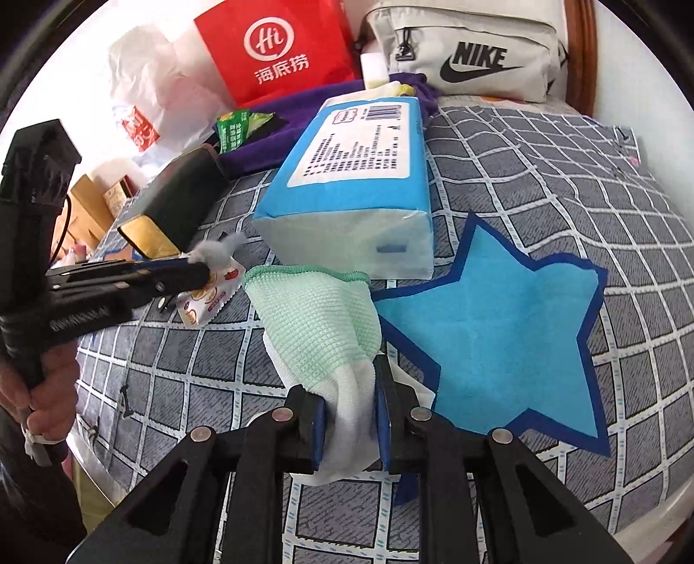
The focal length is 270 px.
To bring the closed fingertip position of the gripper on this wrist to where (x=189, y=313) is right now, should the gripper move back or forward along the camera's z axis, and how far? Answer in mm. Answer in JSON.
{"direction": "forward", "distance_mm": 34}

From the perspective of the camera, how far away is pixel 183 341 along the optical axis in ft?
0.54

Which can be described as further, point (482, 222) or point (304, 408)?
point (482, 222)

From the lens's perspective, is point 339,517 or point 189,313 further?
point 189,313

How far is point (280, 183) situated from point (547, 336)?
0.532 feet

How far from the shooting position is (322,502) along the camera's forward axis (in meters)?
0.10

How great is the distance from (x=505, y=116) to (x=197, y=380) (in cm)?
43.1

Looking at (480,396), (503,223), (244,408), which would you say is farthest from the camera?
(503,223)

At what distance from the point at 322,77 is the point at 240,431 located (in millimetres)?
475

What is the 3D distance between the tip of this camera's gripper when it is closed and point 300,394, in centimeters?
4.4

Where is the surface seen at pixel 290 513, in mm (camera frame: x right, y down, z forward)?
(-29, 104, 93)

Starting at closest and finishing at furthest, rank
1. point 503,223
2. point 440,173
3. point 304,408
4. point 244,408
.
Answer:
point 304,408
point 244,408
point 503,223
point 440,173

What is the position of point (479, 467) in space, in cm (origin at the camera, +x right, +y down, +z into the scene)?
(3.7, 5.1, 6.0)

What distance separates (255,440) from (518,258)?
15.8 centimetres

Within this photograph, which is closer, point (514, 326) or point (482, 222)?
point (514, 326)

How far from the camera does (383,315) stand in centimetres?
13.9

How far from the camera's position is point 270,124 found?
0.33 m

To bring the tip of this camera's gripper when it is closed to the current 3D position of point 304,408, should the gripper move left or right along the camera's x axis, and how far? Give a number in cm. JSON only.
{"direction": "left", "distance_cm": 1.7}

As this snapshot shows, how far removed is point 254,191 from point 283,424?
9.46 inches

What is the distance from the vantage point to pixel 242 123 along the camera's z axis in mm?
312

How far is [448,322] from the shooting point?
0.13m

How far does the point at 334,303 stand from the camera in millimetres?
104

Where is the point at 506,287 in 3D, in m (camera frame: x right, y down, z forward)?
(0.083, -0.004, 0.128)

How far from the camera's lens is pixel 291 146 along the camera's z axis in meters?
0.24

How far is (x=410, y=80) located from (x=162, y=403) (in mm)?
452

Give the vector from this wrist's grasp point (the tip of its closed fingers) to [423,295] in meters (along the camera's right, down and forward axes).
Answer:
(0.037, -0.036, 0.011)

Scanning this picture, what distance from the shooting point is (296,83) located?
33.8cm
